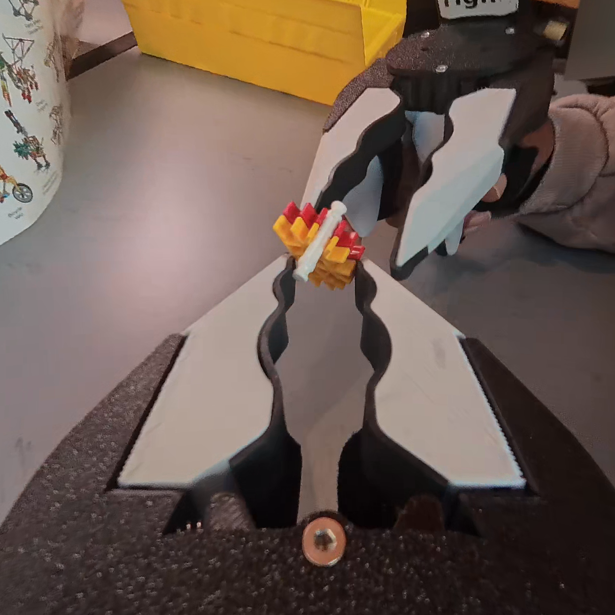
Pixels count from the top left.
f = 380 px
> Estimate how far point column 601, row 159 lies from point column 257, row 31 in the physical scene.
13.7 in
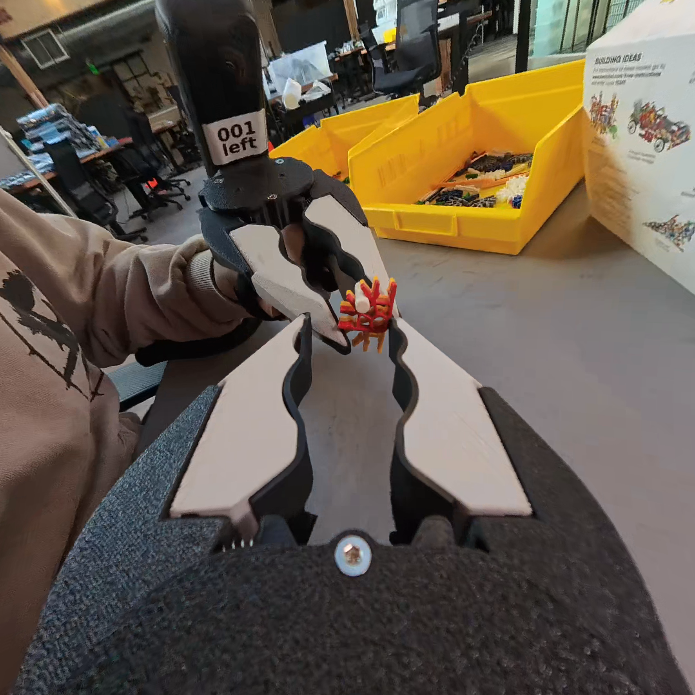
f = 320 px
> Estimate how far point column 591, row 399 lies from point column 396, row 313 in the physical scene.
5.6 in
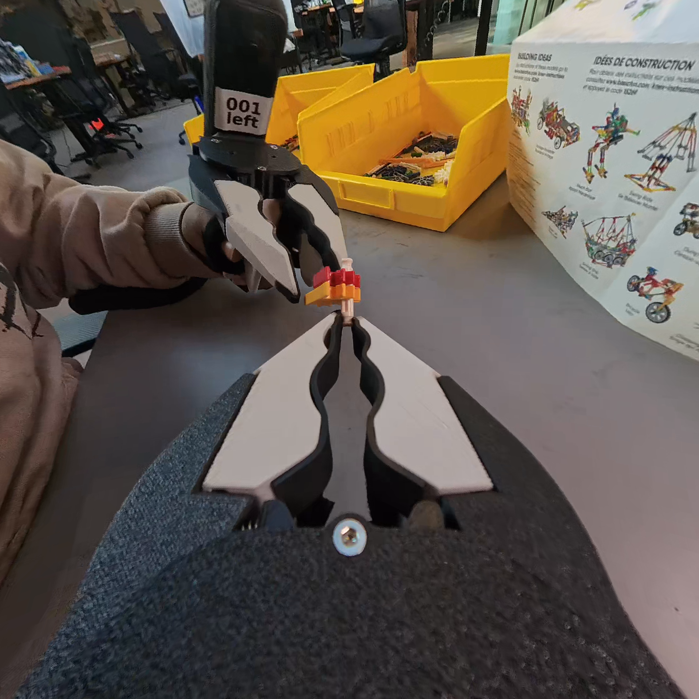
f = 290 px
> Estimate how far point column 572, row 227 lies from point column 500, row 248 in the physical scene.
2.6 in
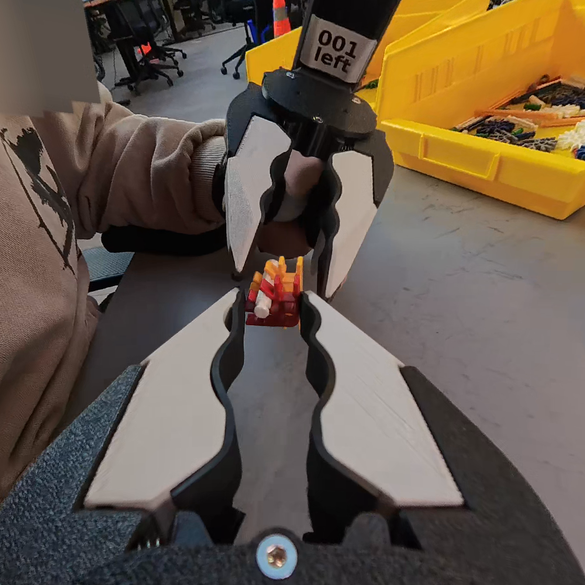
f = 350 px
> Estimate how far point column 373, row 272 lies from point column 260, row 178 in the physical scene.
5.9 in
